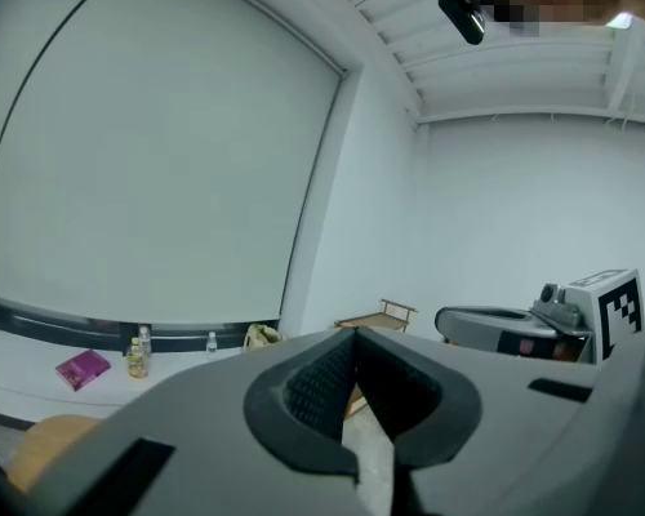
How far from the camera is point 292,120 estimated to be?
39.19 inches

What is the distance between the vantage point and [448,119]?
4.468 ft

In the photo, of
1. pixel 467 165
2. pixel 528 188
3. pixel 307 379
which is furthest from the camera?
pixel 467 165

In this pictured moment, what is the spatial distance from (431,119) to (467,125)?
356 millimetres

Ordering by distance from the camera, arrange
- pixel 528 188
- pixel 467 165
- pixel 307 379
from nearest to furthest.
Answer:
pixel 307 379 → pixel 528 188 → pixel 467 165

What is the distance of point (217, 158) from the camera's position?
81.9 cm

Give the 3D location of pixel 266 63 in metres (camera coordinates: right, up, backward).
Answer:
(-0.361, 1.064, -0.783)

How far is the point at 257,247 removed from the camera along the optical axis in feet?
3.524

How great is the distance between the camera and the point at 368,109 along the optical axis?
1.106 metres

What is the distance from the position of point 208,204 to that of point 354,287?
3.405 ft

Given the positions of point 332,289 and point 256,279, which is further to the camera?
point 332,289

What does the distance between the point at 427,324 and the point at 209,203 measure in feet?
5.806

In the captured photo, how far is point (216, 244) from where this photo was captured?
0.925 m

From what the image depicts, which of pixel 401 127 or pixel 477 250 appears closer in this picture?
pixel 477 250

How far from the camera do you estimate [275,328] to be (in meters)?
1.312

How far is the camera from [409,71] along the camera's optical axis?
1.118 meters

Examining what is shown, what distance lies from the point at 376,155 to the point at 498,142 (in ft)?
3.649

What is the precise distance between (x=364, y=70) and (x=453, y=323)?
162.2 centimetres

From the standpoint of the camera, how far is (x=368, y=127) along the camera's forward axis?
1.144 metres

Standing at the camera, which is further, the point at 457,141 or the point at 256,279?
the point at 457,141

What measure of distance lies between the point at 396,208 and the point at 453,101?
1194 millimetres

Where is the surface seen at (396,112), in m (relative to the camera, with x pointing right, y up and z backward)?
(0.604, 1.240, -1.313)

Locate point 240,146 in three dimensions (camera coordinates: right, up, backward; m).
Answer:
(-0.429, 0.548, -0.871)
